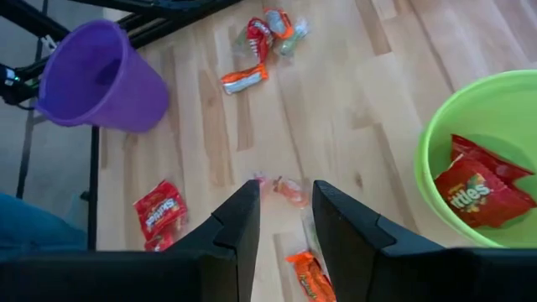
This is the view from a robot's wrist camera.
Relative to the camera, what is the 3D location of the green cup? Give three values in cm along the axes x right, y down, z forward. (22.3, -3.6, 27.2)
